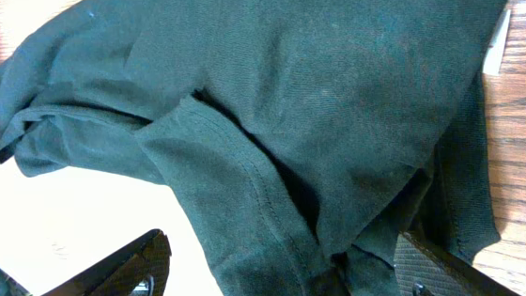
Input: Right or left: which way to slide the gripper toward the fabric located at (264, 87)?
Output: left
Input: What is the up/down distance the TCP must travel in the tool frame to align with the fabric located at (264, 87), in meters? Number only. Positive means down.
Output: -0.022
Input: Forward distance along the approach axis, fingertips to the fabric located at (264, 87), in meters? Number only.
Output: 0.104
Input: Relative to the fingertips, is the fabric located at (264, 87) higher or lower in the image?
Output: higher
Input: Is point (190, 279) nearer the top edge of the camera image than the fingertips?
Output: no
